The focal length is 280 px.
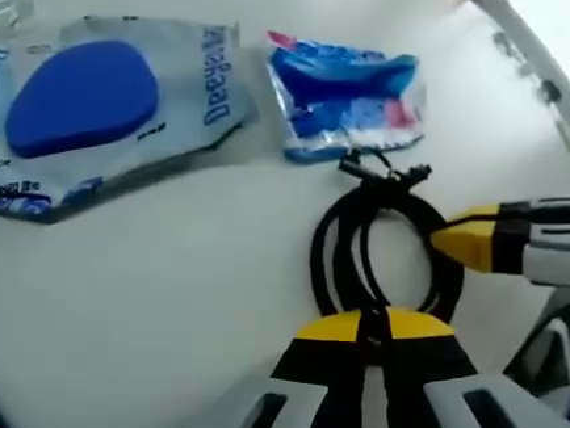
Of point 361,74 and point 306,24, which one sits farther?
point 306,24

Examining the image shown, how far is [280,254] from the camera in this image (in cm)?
14.3

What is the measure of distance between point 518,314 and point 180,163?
1.012ft

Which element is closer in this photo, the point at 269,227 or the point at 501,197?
the point at 269,227

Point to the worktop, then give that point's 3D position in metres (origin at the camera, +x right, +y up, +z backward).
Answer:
(155,302), at (-0.062, -0.040, -0.115)

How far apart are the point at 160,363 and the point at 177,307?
2.8 cm

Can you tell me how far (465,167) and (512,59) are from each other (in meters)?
0.943

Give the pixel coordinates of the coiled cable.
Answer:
[381,242]

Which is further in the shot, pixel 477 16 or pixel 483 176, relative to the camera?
pixel 477 16

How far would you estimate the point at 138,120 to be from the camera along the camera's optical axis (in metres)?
0.130

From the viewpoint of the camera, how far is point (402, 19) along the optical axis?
321 millimetres

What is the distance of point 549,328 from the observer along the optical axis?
406mm

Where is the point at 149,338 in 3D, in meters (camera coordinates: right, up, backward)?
(-0.066, -0.055, -0.108)

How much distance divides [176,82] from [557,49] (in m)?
2.279

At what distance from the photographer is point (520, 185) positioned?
0.277m

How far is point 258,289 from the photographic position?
133mm

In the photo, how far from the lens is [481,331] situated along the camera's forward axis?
16.7cm

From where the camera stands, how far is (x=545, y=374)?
1.344 ft

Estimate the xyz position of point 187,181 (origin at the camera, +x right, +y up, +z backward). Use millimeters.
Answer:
(-52, 15, -139)
